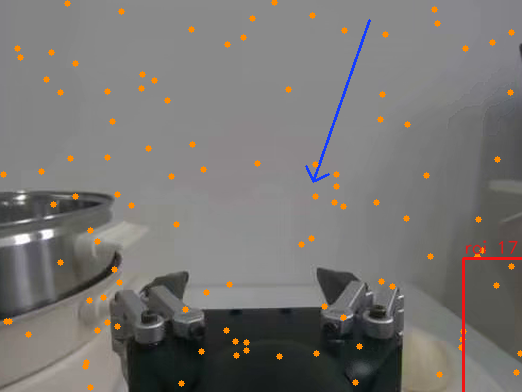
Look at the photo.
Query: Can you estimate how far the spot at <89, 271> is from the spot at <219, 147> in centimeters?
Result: Approx. 39.2 centimeters
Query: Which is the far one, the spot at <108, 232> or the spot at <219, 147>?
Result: The spot at <219, 147>
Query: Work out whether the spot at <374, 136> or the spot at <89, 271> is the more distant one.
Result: The spot at <374, 136>
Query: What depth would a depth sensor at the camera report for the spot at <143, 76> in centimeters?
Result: Approx. 62.3 centimeters
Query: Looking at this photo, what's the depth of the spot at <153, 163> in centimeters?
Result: Approx. 66.1 centimeters
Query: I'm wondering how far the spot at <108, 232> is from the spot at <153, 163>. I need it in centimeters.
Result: Approx. 35.0 centimeters
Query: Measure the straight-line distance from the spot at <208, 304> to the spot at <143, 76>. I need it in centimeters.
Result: Approx. 42.4 centimeters
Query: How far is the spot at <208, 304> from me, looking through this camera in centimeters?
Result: Approx. 61.8 centimeters
